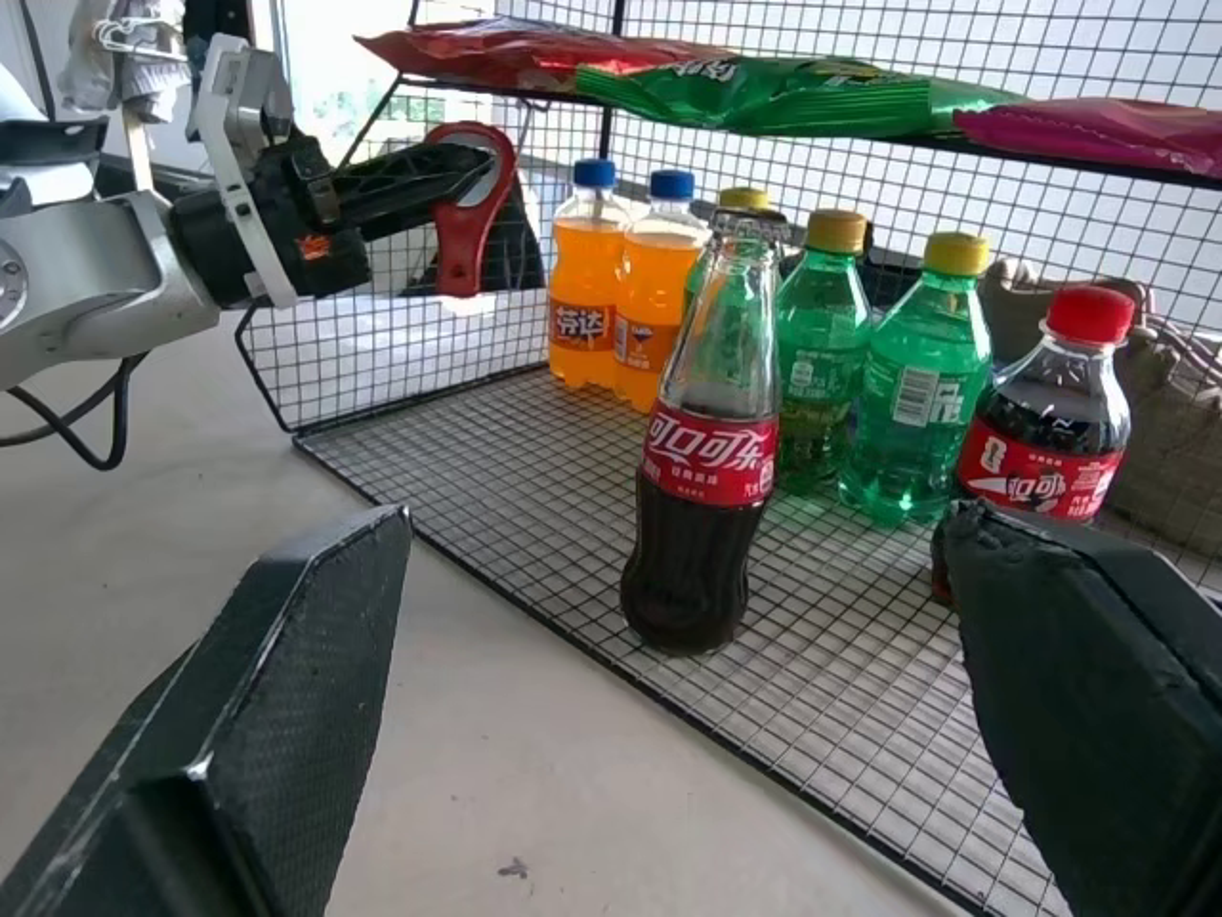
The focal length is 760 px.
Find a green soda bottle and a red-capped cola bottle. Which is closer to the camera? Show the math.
Green soda bottle: at (927, 363), depth ≈ 37.0 cm
Red-capped cola bottle: at (711, 440), depth ≈ 27.2 cm
Compare the depths: 27.2 < 37.0
Answer: red-capped cola bottle
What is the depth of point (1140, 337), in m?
0.42
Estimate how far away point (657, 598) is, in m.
0.29
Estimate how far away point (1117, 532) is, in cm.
43.0
